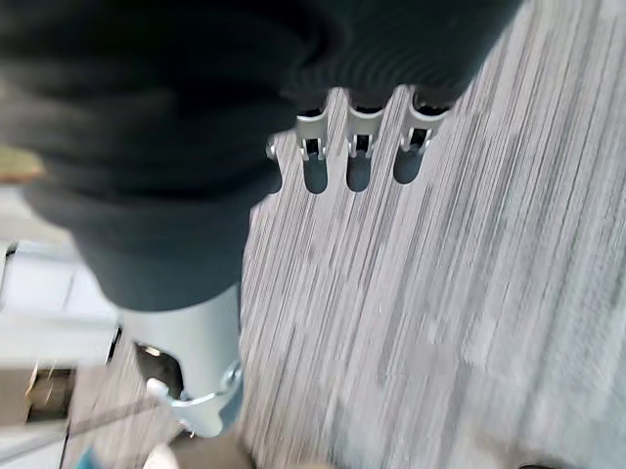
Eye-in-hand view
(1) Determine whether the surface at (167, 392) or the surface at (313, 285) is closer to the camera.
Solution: Looks like the surface at (167, 392).
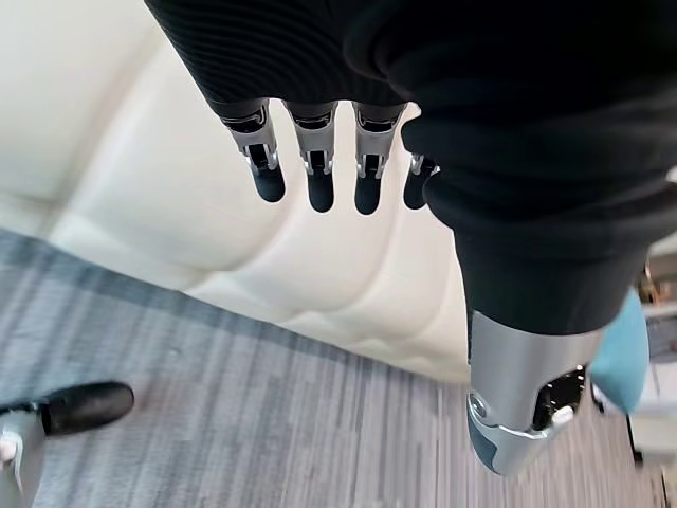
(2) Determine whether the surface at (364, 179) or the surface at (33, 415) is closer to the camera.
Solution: Looks like the surface at (364, 179).
